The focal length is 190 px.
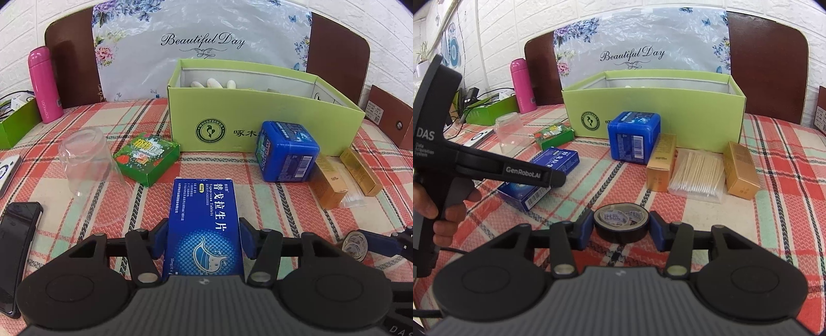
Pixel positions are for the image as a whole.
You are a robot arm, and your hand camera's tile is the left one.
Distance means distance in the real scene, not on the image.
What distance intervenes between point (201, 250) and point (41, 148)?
33.1cm

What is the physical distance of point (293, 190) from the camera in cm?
20.3

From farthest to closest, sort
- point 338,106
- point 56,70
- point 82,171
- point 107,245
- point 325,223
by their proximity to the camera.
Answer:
point 56,70
point 338,106
point 325,223
point 82,171
point 107,245

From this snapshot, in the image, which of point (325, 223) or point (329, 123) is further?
point (329, 123)

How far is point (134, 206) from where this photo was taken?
18.6 centimetres

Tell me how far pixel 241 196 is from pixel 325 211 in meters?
0.100

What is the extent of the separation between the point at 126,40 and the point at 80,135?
310 mm

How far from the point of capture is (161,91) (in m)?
0.404

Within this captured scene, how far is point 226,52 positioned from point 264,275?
40.8 cm

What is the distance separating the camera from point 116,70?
0.357 metres

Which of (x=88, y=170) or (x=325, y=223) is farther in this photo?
(x=325, y=223)

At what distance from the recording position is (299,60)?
0.341 m

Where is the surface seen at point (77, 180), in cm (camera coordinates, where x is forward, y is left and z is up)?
(13.6, 10.6, -0.5)

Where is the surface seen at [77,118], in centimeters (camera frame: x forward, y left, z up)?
(33.3, 26.9, 12.1)

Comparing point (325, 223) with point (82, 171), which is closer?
point (82, 171)

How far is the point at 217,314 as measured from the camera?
0.146 ft

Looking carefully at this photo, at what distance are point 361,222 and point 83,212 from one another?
31.8 cm

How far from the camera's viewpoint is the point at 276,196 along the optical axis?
0.197 m

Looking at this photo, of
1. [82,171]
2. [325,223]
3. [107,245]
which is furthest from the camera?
[325,223]

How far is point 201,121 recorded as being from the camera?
0.214 m

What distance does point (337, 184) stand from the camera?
172 mm

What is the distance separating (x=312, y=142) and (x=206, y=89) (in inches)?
5.01

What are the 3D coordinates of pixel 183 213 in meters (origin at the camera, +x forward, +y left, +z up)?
(0.144, 0.015, -0.029)
